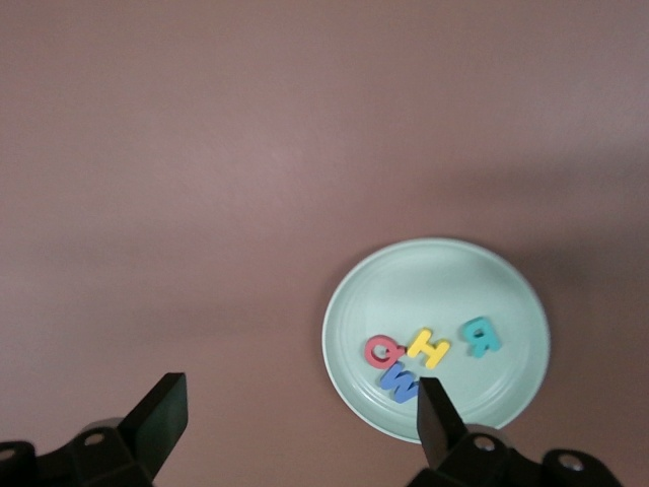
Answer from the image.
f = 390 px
Depth reading at the surface at x=613, y=63 in centimetres?

31 centimetres

When you look at this picture and think about how far things are from the camera, which would you say is nearer, the surface at x=44, y=226 or the surface at x=580, y=159?

the surface at x=580, y=159

What's the camera's distance to the surface at x=512, y=75 in centimetres?

33 centimetres

What is the distance between the camera and the surface at x=362, y=317 in centimetres?

38 centimetres

For the surface at x=333, y=369 and the surface at x=48, y=467, which is farther from the camera?

the surface at x=333, y=369

How far do you reckon the surface at x=362, y=317 is from the surface at x=44, y=226 in centimetres?

36 centimetres

